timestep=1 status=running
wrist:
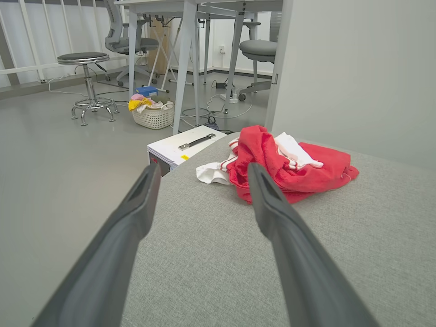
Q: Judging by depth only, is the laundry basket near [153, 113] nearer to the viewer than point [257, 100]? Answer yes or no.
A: yes
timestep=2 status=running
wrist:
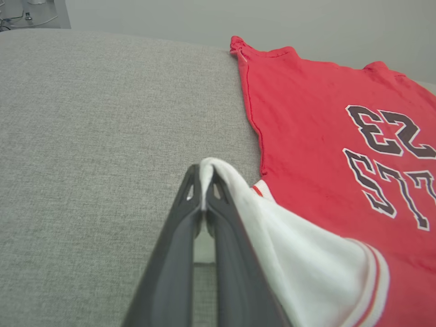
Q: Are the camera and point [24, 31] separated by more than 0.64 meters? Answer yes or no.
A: no
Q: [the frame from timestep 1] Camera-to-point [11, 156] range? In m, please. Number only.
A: 1.154
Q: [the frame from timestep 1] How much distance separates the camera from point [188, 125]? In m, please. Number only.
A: 1.536
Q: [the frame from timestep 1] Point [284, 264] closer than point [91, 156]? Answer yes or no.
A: yes
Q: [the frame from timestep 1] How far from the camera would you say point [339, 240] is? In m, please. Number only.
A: 0.279
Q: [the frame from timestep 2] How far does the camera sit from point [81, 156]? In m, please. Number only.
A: 0.163
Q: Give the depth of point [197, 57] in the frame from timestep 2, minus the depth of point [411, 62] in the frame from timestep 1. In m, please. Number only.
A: -0.250
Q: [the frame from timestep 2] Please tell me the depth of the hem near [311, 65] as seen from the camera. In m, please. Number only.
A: 0.353
